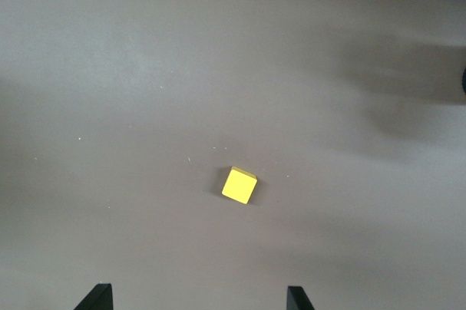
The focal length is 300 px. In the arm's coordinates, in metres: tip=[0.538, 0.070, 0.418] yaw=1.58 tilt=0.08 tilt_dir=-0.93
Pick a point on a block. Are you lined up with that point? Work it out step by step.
Block: at (238, 186)
Spot straight below the gripper: (228, 182)
Error right in the image ≈ 0.019 m
Error up in the image ≈ -0.005 m
Image right, in the arm's axes = (cos(yaw), sin(yaw)) = (cos(1.58), sin(1.58)) = (-0.009, 1.000)
Image up, in the arm's axes = (-sin(yaw), cos(yaw)) = (-1.000, -0.009)
Move = error right * image right + error up * image up = 0.019 * (-0.009, 1.000) + (-0.005) * (-1.000, -0.009) = (0.005, 0.019) m
Goal = tip + move = (0.538, 0.070) + (0.005, 0.019) = (0.543, 0.089) m
Distance to move = sqrt(0.005^2 + 0.019^2) = 0.01965 m
Lined up (within 0.02 m)? 0.01965 < 0.02, so yes
